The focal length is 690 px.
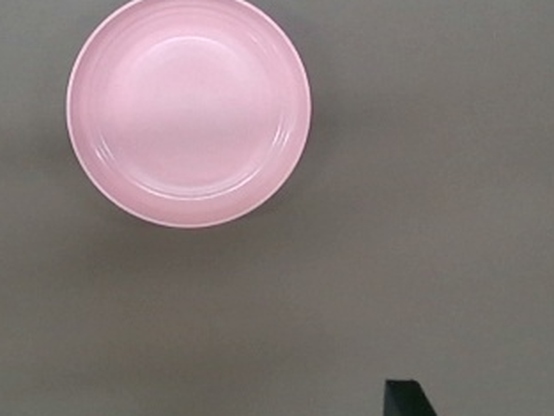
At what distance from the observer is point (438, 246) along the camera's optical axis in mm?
640

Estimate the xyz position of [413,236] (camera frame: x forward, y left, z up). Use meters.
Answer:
(0.634, -0.121, -0.024)

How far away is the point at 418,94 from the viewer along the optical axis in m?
0.594

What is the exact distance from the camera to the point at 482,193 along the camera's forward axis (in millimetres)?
630

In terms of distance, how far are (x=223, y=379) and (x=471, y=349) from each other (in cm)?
23.5

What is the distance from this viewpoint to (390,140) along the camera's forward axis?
60.3cm

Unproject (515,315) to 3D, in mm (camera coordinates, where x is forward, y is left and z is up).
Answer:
(672, -222, -99)

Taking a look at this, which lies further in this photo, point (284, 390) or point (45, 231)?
point (284, 390)

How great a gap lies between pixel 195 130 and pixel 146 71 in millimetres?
64

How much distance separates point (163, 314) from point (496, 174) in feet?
1.059

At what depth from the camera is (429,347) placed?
670 mm

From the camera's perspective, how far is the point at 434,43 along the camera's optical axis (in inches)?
22.90

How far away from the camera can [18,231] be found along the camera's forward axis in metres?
0.584

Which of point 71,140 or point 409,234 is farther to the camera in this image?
point 409,234

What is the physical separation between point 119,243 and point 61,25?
7.61 inches

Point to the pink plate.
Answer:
(190,108)

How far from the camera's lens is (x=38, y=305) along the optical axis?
1.991ft

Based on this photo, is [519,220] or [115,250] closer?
[115,250]
